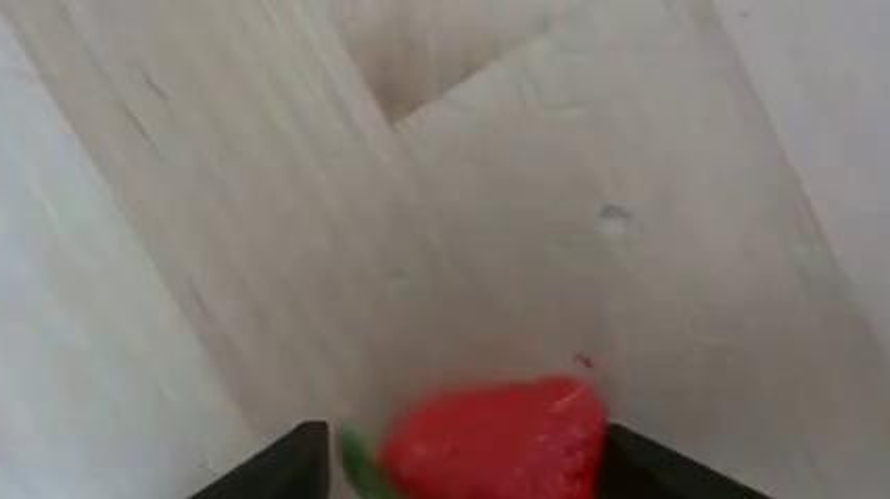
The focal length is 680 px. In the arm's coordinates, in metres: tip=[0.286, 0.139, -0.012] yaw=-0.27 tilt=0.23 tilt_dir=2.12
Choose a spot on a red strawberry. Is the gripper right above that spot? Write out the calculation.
Red strawberry: at (500, 483)
Going straight down, the gripper lands at: (471, 454)
Offset right in the image ~ 0.005 m
Offset up in the image ~ 0.001 m
Image right, in the arm's axes = (cos(yaw), sin(yaw)) = (cos(-0.27), sin(-0.27)) = (0.964, -0.267)
Image up, in the arm's axes = (-sin(yaw), cos(yaw)) = (0.267, 0.964)
Move = offset right * image right + offset up * image up = 0.005 * (0.964, -0.267) + 0.001 * (0.267, 0.964) = (0.005, 0.000) m
Goal = tip + move = (0.286, 0.139) + (0.005, 0.000) = (0.291, 0.139) m
Distance to move = sqrt(0.005**2 + 0.000**2) = 0.005 m
Lined up (within 0.02 m)? 0.005 < 0.02, so yes
